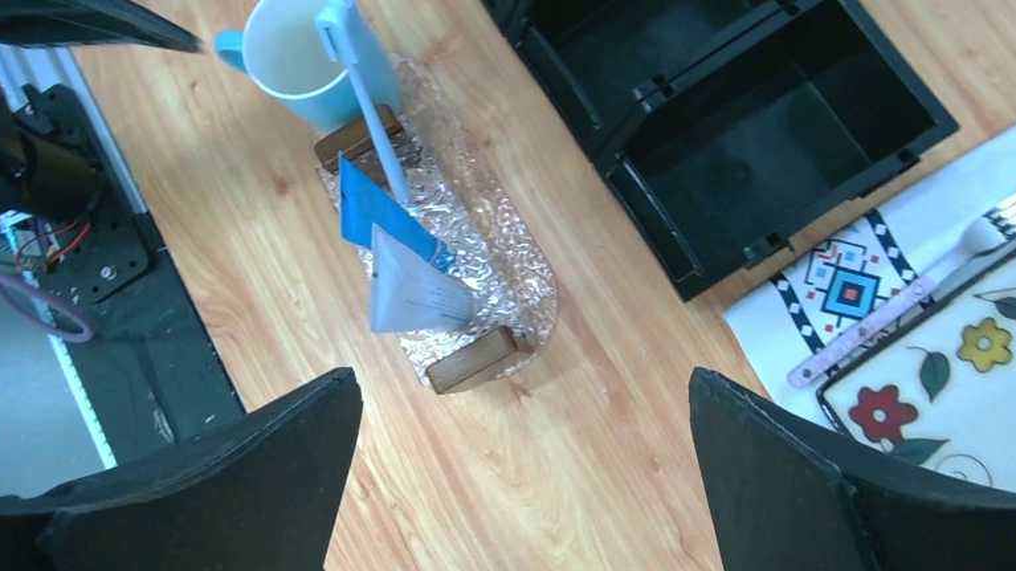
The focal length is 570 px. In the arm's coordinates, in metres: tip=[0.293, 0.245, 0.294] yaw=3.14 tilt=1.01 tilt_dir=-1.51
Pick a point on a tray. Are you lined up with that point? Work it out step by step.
Tray: at (965, 396)
Going straight down, the gripper lands at: (562, 387)
Gap right in the picture ≈ 0.266 m
Gap up in the picture ≈ -0.009 m
Picture right, in the arm's axes = (cos(yaw), sin(yaw)) = (cos(3.14), sin(3.14)) = (-1.000, 0.002)
Picture up, in the arm's axes = (-sin(yaw), cos(yaw)) = (-0.002, -1.000)
Move = gap right × picture right + gap up × picture up = 0.266 × (-1.000, 0.002) + (-0.009) × (-0.002, -1.000) = (-0.266, 0.010) m
Goal = tip + move = (0.293, 0.245) + (-0.266, 0.010) = (0.027, 0.255) m
Length of the move = √((-0.266)² + 0.010²) = 0.266 m
Lined up (within 0.02 m)? 0.266 ≥ 0.02, so no
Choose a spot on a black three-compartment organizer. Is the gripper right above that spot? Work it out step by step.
Black three-compartment organizer: at (746, 106)
Going straight down, the gripper lands at: (562, 387)
Gap right in the picture ≈ 0.141 m
Gap up in the picture ≈ 0.205 m
Picture right, in the arm's axes = (cos(yaw), sin(yaw)) = (cos(3.14), sin(3.14)) = (-1.000, 0.002)
Picture up, in the arm's axes = (-sin(yaw), cos(yaw)) = (-0.002, -1.000)
Move = gap right × picture right + gap up × picture up = 0.141 × (-1.000, 0.002) + 0.205 × (-0.002, -1.000) = (-0.141, -0.205) m
Goal = tip + move = (0.293, 0.245) + (-0.141, -0.205) = (0.152, 0.040) m
Length of the move = √((-0.141)² + (-0.205)²) = 0.249 m
Lined up (within 0.02 m)? 0.249 ≥ 0.02, so no
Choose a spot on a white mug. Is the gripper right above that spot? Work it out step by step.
White mug: at (274, 52)
Going straight down, the gripper lands at: (562, 387)
Gap right in the picture ≈ -0.188 m
Gap up in the picture ≈ 0.230 m
Picture right, in the arm's axes = (cos(yaw), sin(yaw)) = (cos(3.14), sin(3.14)) = (-1.000, 0.002)
Picture up, in the arm's axes = (-sin(yaw), cos(yaw)) = (-0.002, -1.000)
Move = gap right × picture right + gap up × picture up = -0.188 × (-1.000, 0.002) + 0.230 × (-0.002, -1.000) = (0.188, -0.230) m
Goal = tip + move = (0.293, 0.245) + (0.188, -0.230) = (0.481, 0.015) m
Length of the move = √(0.188² + (-0.230)²) = 0.297 m
Lined up (within 0.02 m)? 0.297 ≥ 0.02, so no
